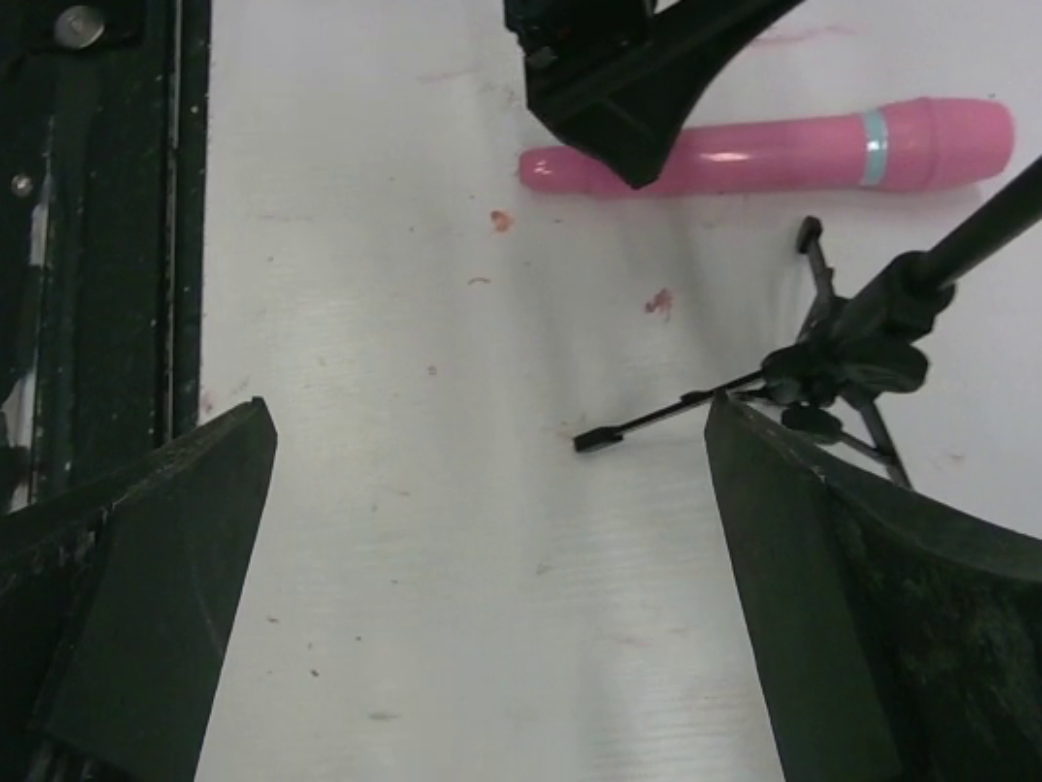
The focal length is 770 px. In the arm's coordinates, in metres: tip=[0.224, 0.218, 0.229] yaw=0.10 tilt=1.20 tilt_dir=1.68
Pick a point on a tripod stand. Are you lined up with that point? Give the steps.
Tripod stand: at (852, 354)
Where the gripper would land if it went straight down: (520, 511)
Gap right in the image ≈ 0.100 m
Gap up in the image ≈ 0.030 m
Image right, in the arm's axes = (cos(yaw), sin(yaw)) = (cos(0.10), sin(0.10)) = (0.995, 0.100)
Image up, in the arm's axes = (-sin(yaw), cos(yaw)) = (-0.100, 0.995)
Move = gap right × image right + gap up × image up = 0.100 × (0.995, 0.100) + 0.030 × (-0.100, 0.995) = (0.097, 0.040) m
Target = tip + move = (0.224, 0.218) + (0.097, 0.040) = (0.321, 0.258) m
Distance to move = √(0.097² + 0.040²) = 0.105 m
Lined up (within 0.02 m)? 0.105 ≥ 0.02, so no
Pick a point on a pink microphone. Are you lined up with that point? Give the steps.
Pink microphone: at (926, 142)
Where the gripper would land if it went straight down: (520, 511)
Gap right in the image ≈ 0.193 m
Gap up in the image ≈ 0.162 m
Image right, in the arm's axes = (cos(yaw), sin(yaw)) = (cos(0.10), sin(0.10)) = (0.995, 0.100)
Image up, in the arm's axes = (-sin(yaw), cos(yaw)) = (-0.100, 0.995)
Move = gap right × image right + gap up × image up = 0.193 × (0.995, 0.100) + 0.162 × (-0.100, 0.995) = (0.176, 0.180) m
Target = tip + move = (0.224, 0.218) + (0.176, 0.180) = (0.400, 0.398) m
Distance to move = √(0.176² + 0.180²) = 0.252 m
Lined up (within 0.02 m)? 0.252 ≥ 0.02, so no
